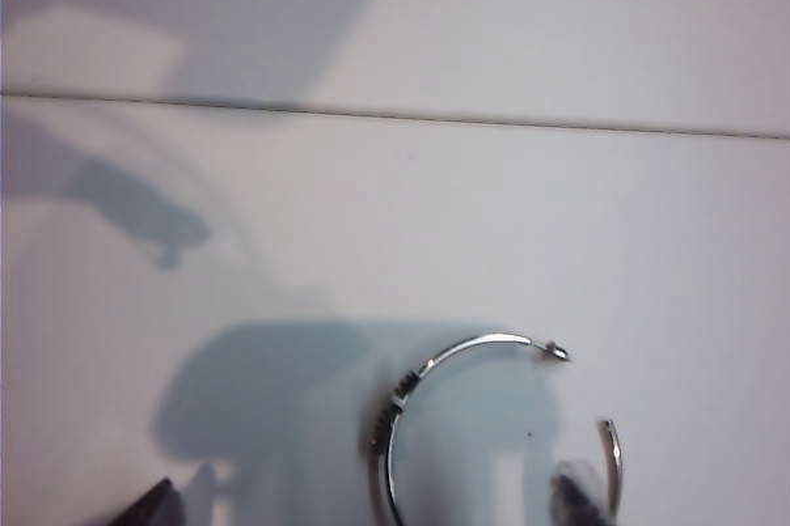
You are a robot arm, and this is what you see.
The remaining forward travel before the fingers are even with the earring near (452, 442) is 0.027 meters.
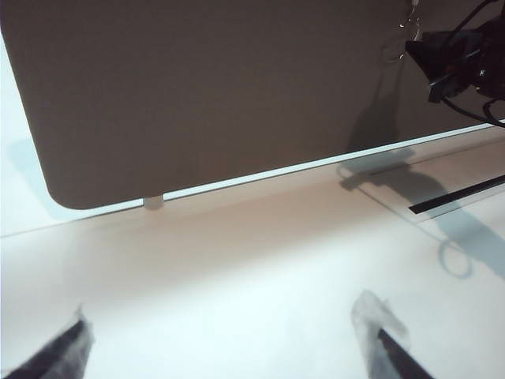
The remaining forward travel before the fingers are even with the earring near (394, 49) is 0.408 meters.
